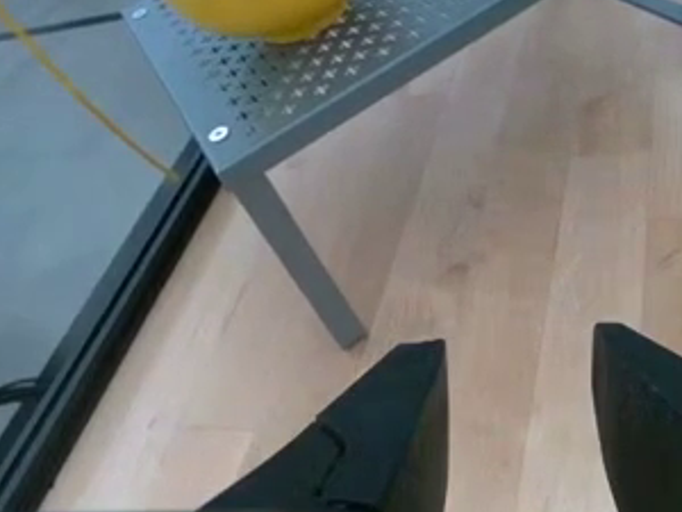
Going by depth from the camera, is the spot at (633,492) the nearer one relative to the spot at (3,349)? Format: JSON
=> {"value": true}
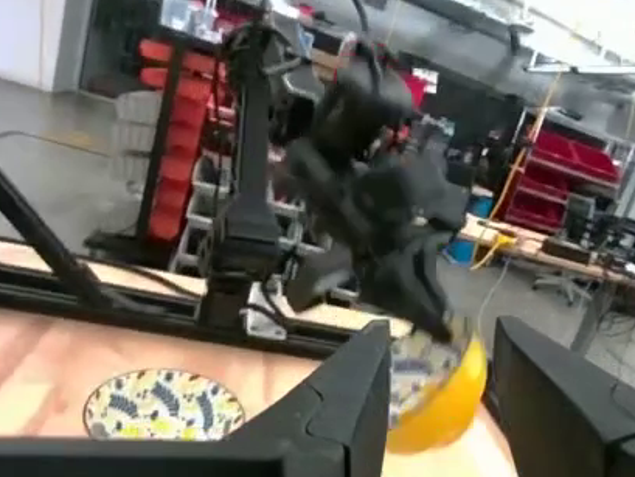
Going by depth from the camera, is the spot at (258,404) the nearer one relative to the spot at (576,167)? Format: JSON
=> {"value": true}
